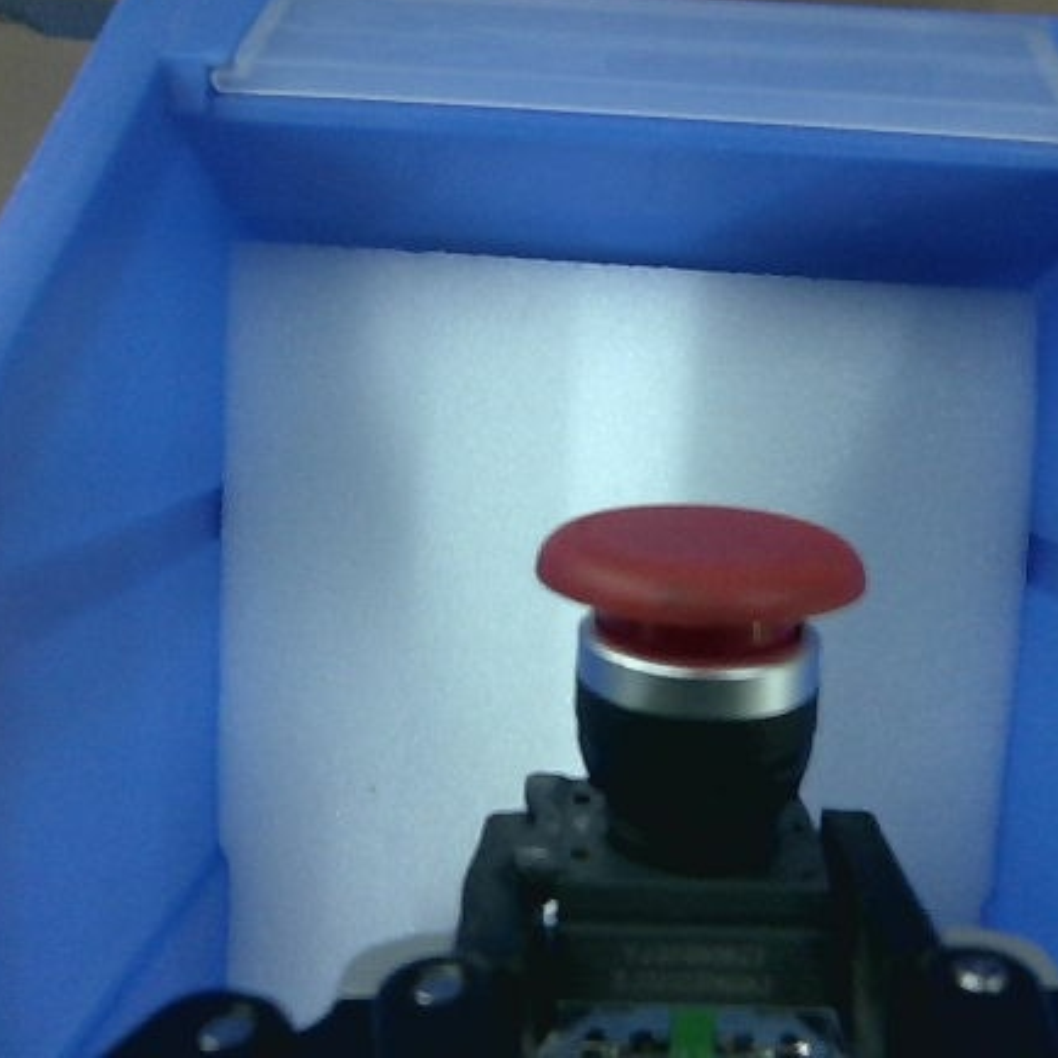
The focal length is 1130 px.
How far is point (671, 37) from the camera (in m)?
0.21
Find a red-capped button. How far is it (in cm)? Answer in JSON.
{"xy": [691, 583], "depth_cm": 13.7}
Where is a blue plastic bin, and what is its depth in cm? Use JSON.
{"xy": [23, 547], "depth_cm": 16.2}
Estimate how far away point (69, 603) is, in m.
0.18
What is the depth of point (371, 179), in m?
0.21
